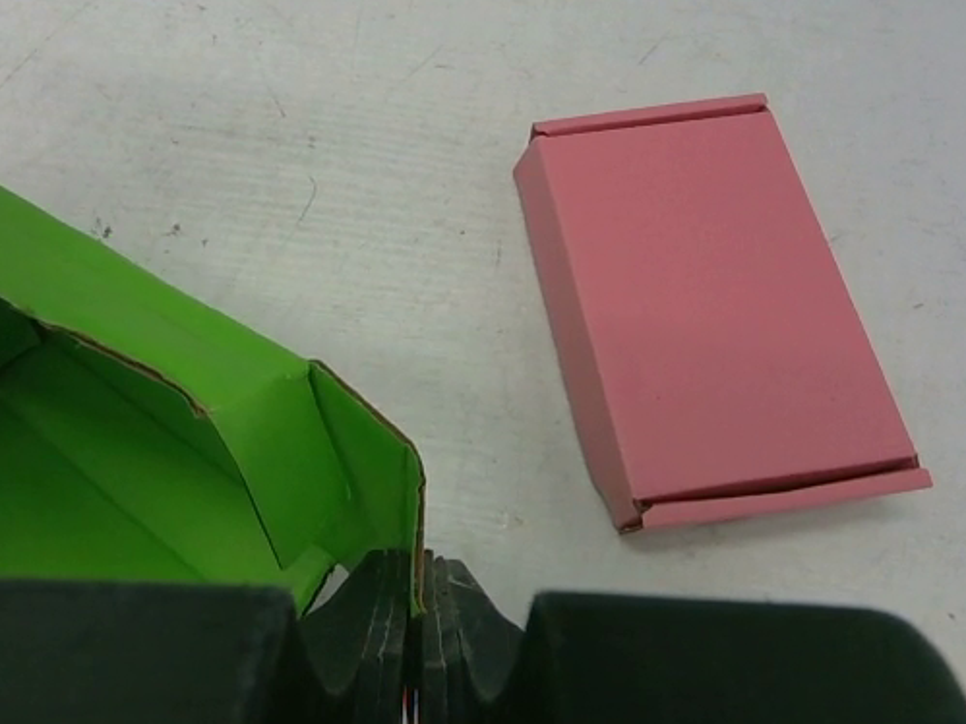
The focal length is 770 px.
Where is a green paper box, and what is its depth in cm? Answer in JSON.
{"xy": [140, 438], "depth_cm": 20.5}
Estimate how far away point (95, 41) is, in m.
0.30
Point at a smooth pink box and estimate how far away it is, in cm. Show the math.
Location: (724, 382)
Edges: (558, 348), (840, 278)
Span in the image = √((840 - 558)² + (348 - 278)²) = 291 px
Physical span ≈ 8.4 cm
Depth = focal length · physical span / span in the image = 770 · 8.4 / 291 = 22.2 cm
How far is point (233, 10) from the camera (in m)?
0.31
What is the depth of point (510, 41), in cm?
29.8
